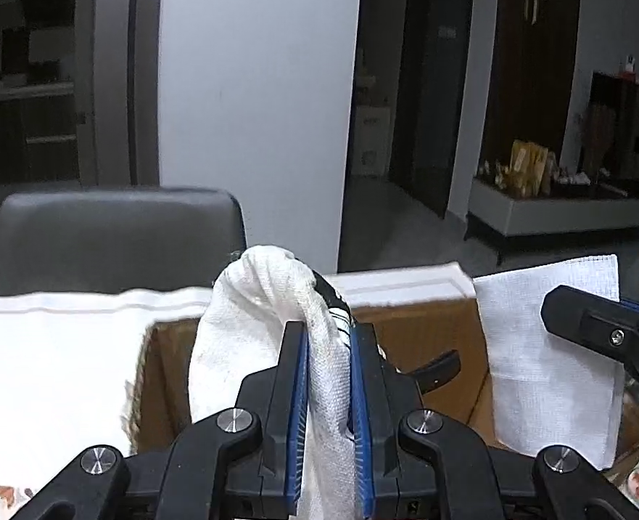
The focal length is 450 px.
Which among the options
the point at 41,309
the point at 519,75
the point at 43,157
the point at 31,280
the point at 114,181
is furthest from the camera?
the point at 43,157

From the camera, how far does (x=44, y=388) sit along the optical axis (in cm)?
36.4

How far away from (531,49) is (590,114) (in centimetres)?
54.5

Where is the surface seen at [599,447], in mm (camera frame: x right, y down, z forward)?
(110, 77, 141)

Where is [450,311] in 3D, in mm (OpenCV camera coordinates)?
(82, 33, 273)

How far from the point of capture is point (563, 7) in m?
2.094

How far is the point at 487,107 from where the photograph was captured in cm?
230.2

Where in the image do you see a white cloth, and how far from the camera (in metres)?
[552, 354], 0.157 metres

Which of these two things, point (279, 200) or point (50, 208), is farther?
point (279, 200)

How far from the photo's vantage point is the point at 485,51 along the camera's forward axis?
2.244 metres

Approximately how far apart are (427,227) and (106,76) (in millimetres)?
2118

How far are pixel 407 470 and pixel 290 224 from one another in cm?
141.4

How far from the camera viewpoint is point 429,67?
295.2 centimetres

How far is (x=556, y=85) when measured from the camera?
91.49 inches

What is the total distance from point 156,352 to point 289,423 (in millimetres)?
165

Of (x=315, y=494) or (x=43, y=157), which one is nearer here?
(x=315, y=494)

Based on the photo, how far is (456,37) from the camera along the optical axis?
2.537m

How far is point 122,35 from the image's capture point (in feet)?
3.774
